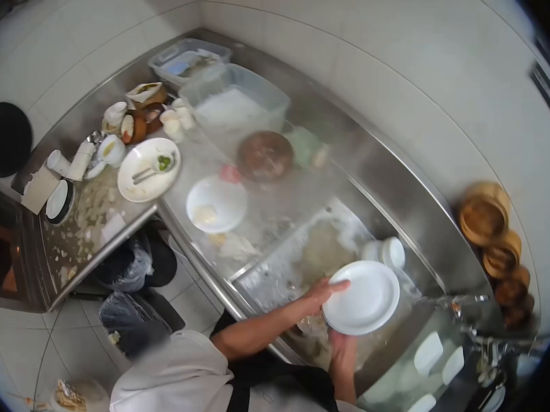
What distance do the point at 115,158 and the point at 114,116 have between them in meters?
0.22

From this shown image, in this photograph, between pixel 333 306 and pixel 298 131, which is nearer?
pixel 333 306

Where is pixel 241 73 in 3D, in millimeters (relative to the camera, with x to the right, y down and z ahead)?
(-108, -462, 629)

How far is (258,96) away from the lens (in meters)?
0.65

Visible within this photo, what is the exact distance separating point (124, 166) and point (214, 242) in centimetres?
45.4

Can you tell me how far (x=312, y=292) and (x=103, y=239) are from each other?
0.70 m

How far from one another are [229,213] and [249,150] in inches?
7.89

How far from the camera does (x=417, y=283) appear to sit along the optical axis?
2.344 feet

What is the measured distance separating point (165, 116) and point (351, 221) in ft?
2.74

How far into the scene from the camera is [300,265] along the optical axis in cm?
73.5

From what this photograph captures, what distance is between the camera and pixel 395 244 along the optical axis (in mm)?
621

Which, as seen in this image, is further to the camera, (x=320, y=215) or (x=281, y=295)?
(x=320, y=215)

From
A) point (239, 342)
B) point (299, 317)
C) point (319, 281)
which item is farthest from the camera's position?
point (319, 281)

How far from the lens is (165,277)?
123.8 cm

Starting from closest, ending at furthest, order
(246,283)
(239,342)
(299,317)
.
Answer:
(239,342) → (299,317) → (246,283)

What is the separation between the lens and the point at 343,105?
53.1 cm

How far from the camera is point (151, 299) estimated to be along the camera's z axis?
1234mm

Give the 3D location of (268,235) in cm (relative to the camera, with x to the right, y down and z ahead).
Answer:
(-1.9, 8.6, 61.7)

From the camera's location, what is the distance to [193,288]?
3.931 ft

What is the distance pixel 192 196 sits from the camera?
641mm

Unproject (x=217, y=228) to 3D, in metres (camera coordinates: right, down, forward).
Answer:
(-0.168, 0.066, 0.607)

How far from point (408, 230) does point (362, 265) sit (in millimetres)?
262
